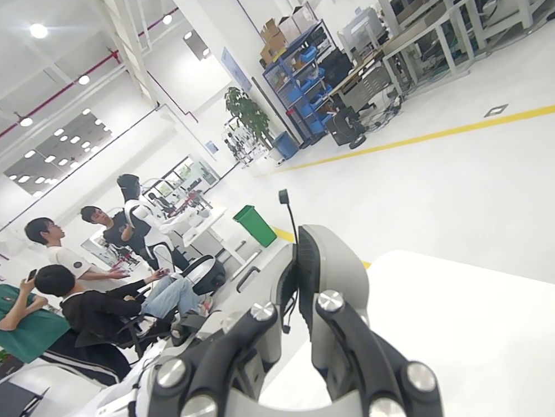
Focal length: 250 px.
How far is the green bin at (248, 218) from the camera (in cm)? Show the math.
True span ≈ 49.9 cm
Edges: (240, 209), (272, 241)
Span in pixels = √((272 − 240)² + (241 − 209)²) = 45 px
Distance = focal length × true span / span in pixels = 250 × 49.9 / 45 = 277.2 cm
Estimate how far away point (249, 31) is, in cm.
446.5
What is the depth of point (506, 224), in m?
1.204
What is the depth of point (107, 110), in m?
5.801
